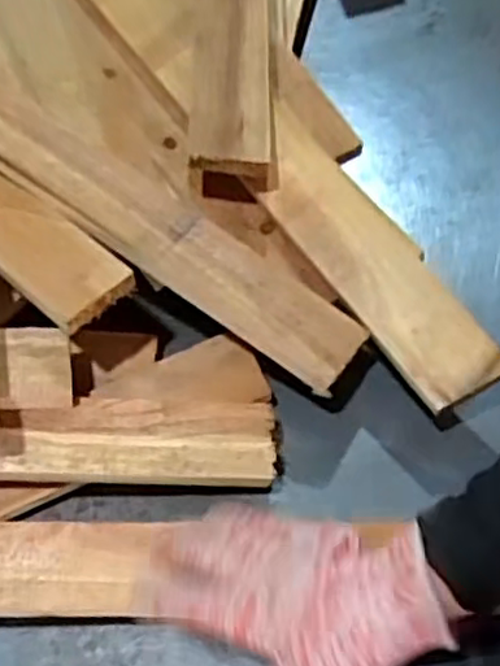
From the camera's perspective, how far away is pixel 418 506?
562mm

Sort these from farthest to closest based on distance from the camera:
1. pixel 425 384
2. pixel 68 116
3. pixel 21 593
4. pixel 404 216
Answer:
1. pixel 404 216
2. pixel 68 116
3. pixel 425 384
4. pixel 21 593

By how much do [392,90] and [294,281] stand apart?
291 mm

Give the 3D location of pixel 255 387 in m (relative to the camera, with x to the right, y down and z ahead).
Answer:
(0.004, 0.042, 0.587)

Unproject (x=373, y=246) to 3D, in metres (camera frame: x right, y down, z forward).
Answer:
(0.090, -0.059, 0.610)

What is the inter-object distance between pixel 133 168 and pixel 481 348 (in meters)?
0.287

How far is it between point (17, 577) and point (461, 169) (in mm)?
522

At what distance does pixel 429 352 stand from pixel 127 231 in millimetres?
230

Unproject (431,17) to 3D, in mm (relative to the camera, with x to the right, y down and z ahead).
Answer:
(179, -302, 873)

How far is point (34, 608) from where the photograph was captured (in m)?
0.467

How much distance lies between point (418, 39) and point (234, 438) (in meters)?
0.486

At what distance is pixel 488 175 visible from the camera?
74.9cm

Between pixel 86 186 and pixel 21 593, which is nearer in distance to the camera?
pixel 21 593

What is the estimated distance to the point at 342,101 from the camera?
31.70 inches

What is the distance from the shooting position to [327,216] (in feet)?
2.072

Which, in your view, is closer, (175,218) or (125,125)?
(175,218)

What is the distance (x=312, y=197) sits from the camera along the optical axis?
0.639 meters

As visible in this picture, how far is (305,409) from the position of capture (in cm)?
61.2

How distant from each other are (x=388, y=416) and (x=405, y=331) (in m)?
0.067

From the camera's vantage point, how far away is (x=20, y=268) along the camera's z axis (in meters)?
0.569

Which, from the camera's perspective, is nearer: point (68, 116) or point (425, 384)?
point (425, 384)

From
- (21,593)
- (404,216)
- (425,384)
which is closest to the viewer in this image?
(21,593)

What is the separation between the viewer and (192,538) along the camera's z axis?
0.460 meters
